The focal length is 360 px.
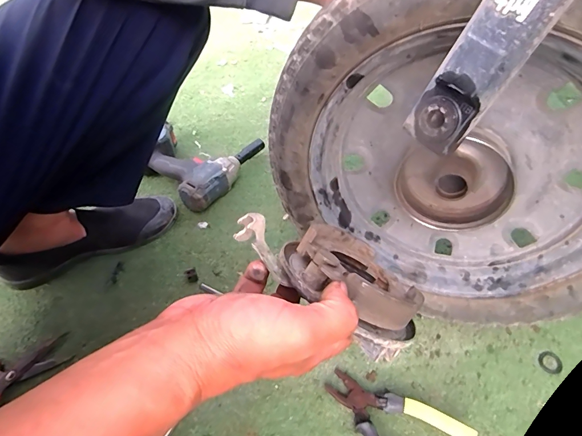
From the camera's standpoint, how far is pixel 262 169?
2.492 ft

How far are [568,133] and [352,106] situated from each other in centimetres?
21.5

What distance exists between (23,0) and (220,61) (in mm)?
821

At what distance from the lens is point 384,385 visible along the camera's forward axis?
0.48 metres

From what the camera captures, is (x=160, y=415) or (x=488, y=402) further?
(x=488, y=402)

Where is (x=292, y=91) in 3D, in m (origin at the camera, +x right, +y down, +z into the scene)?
(0.002, -0.136, 0.388)

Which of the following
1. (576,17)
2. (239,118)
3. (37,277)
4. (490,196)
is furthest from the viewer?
(239,118)

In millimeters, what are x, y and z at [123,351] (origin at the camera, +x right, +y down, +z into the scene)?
(-89, 71, 192)

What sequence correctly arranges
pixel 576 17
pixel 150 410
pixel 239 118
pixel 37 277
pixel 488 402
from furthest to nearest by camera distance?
pixel 239 118, pixel 37 277, pixel 488 402, pixel 576 17, pixel 150 410

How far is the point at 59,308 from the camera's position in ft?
1.85

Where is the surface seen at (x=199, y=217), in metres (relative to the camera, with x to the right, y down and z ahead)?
(-0.168, -0.001, 0.664)

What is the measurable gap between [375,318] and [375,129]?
10.21 inches

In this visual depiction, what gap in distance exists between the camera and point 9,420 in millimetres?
156

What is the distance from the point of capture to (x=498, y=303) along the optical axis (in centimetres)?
44.7

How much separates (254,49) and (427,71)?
3.125 ft

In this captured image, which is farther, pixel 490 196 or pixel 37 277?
pixel 37 277

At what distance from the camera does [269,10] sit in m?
0.38

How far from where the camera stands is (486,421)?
446 mm

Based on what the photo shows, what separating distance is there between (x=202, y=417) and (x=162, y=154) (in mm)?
478

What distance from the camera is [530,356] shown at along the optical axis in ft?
1.62

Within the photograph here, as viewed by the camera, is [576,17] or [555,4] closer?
[555,4]

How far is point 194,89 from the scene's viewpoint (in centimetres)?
101.2

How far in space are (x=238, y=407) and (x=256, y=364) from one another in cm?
31.0
